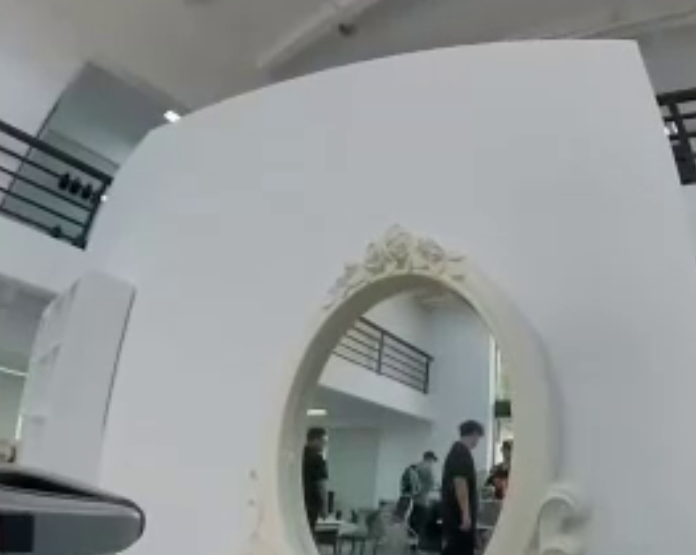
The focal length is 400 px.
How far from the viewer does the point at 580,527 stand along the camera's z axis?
0.37 meters

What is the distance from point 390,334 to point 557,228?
0.35 meters

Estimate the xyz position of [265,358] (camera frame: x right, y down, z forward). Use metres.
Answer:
(-0.198, 0.185, 0.945)

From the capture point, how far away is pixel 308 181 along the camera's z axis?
1154mm

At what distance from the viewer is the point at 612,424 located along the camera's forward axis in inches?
16.24

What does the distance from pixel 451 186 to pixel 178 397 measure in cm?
98.7

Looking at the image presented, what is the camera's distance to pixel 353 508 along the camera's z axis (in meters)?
0.64

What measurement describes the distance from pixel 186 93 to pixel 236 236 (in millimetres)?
4555

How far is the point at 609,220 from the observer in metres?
0.55

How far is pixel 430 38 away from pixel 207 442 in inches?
209.49

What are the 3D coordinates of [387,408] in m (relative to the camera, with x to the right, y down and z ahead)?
(0.067, 0.230, 0.679)

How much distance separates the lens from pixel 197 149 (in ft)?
6.83

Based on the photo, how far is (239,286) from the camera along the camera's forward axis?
3.818ft

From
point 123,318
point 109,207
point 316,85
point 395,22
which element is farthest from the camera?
point 395,22

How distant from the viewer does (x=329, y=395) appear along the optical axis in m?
0.78

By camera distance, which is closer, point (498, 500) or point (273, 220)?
point (498, 500)

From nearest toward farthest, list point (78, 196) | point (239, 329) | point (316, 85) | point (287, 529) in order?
point (287, 529) → point (239, 329) → point (316, 85) → point (78, 196)

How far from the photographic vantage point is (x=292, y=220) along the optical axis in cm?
111.6

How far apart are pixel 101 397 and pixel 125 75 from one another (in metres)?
4.36

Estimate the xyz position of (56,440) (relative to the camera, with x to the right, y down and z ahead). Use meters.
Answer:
(-1.278, 0.605, 1.480)

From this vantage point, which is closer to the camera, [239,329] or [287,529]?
[287,529]

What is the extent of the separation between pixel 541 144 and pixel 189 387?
110.4cm

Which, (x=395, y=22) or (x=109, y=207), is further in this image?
(x=395, y=22)
